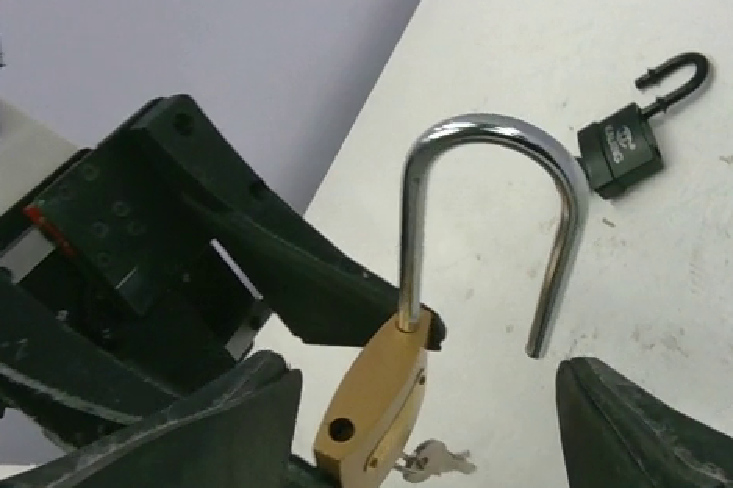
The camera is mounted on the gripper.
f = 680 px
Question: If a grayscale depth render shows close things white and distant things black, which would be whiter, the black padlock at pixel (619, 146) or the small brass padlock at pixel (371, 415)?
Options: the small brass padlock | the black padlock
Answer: the small brass padlock

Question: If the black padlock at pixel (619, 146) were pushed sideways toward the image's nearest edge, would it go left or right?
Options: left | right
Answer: right

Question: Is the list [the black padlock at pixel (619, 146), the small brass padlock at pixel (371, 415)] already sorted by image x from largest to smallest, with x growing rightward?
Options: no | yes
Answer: yes

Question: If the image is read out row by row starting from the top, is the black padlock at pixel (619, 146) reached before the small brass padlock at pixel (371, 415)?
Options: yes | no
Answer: yes

